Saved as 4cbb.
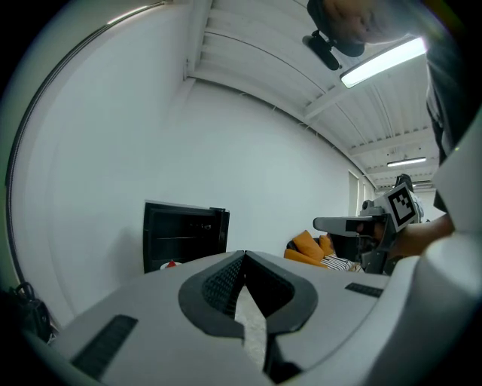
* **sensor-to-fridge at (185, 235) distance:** 0.59 m.
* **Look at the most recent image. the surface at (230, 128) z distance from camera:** 1.33 m.
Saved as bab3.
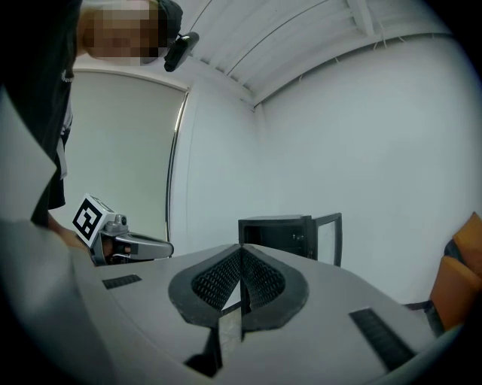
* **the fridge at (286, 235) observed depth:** 0.60 m.
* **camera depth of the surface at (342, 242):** 0.57 m.
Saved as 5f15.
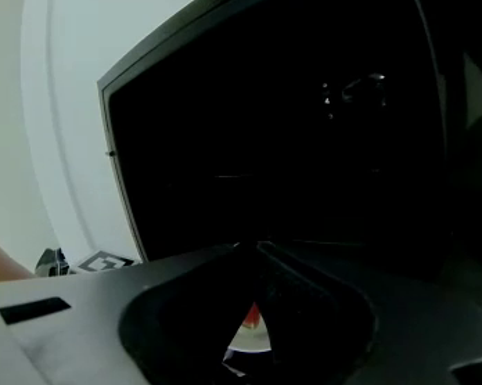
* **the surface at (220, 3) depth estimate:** 0.11 m.
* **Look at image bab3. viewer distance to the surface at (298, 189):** 1.14 m.
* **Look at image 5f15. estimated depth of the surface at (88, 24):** 0.46 m.
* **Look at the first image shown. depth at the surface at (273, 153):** 1.50 m.
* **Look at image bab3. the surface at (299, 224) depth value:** 0.50 m.
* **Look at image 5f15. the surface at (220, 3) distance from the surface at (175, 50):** 0.06 m.
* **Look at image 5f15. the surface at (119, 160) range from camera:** 0.26 m.
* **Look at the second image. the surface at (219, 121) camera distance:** 1.17 m.
